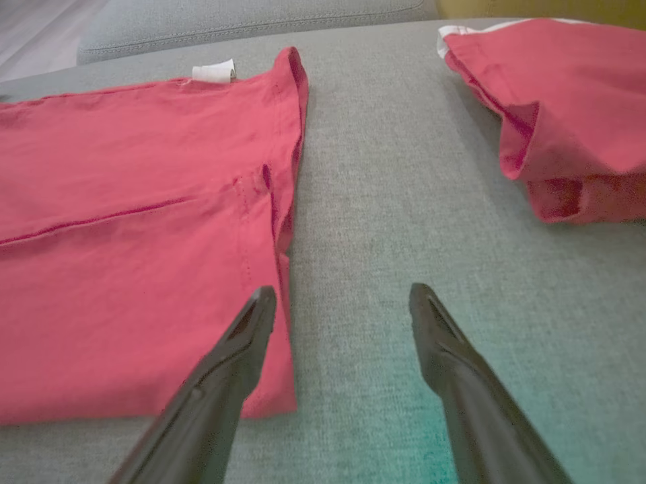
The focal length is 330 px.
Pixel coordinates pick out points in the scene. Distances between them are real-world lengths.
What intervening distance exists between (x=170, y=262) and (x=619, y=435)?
0.599 feet

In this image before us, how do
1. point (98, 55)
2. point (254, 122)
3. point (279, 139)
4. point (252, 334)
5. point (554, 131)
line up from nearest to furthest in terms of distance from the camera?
point (252, 334) → point (554, 131) → point (279, 139) → point (254, 122) → point (98, 55)

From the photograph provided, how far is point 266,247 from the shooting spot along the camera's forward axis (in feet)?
0.449

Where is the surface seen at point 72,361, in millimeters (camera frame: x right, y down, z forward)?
(-98, 46, 127)

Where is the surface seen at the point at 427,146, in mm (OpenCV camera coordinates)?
(59, -53, 188)

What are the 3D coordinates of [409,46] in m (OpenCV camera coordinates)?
(0.071, -0.160, 0.279)

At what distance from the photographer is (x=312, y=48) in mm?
288

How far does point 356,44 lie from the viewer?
0.956 feet

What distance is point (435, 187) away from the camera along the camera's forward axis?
6.63 inches

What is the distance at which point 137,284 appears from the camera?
0.471ft

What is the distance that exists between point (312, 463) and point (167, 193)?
0.138 meters

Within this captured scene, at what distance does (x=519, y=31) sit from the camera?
7.65 inches

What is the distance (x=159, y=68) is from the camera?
0.943 ft

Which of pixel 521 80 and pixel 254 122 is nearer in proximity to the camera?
pixel 521 80

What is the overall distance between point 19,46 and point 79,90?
1.966 metres

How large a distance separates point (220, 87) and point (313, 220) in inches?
5.40

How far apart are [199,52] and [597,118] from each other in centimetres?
30.6

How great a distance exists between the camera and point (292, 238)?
0.150 meters

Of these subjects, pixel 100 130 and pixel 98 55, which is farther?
pixel 98 55

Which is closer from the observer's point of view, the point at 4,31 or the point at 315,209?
the point at 315,209

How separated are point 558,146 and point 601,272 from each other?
58mm

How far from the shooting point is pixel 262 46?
0.306 meters

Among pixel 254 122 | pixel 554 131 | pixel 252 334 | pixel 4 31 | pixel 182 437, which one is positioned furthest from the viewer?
pixel 4 31
